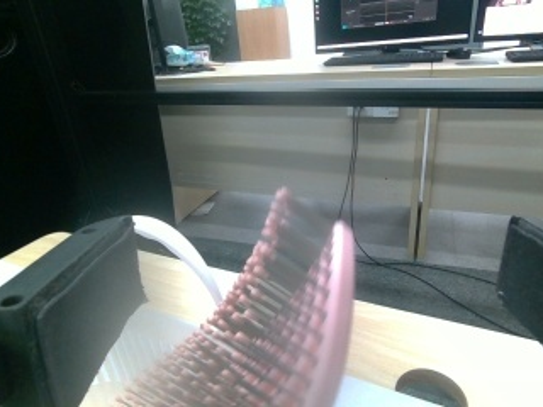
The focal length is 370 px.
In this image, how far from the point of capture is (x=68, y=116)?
129.9 cm

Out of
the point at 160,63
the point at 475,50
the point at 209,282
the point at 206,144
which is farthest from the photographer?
the point at 160,63

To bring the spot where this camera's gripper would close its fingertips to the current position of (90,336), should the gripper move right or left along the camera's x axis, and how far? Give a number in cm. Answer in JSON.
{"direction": "left", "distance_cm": 4.7}

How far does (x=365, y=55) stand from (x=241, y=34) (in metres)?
3.113

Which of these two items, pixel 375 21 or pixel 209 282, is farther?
pixel 375 21

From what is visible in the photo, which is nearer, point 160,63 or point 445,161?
point 445,161

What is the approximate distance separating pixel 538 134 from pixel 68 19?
1503mm

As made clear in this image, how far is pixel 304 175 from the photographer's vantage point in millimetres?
1457

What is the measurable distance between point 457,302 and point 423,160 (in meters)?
0.507

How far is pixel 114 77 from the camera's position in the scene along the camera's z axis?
122.3cm

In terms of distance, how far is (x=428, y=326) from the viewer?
325 mm

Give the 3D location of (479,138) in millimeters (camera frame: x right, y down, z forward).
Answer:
(661, -207, 1145)

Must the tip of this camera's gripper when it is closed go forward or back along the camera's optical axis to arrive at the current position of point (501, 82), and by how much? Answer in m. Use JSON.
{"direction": "forward", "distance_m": 0.720}

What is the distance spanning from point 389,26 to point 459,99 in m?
0.763

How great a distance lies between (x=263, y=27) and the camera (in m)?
4.070

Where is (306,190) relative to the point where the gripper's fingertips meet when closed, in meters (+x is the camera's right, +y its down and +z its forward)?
(0.129, -0.057, 1.368)

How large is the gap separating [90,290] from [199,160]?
1631 mm

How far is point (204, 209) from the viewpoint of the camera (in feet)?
6.724

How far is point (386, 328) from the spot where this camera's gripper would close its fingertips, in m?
0.258

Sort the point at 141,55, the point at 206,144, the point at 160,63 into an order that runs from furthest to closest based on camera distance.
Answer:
the point at 160,63
the point at 206,144
the point at 141,55

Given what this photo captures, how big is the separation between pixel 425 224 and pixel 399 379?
1183 millimetres

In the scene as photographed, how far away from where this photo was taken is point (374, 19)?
142.5cm

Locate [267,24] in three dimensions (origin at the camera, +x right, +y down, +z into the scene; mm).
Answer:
(-44, -1966, 4035)

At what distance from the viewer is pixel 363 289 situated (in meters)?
1.377

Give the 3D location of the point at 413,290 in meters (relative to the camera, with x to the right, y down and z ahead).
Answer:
(0.522, 0.322, 1.339)

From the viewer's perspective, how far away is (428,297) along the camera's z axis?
4.268ft

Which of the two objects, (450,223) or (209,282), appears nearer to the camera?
(209,282)
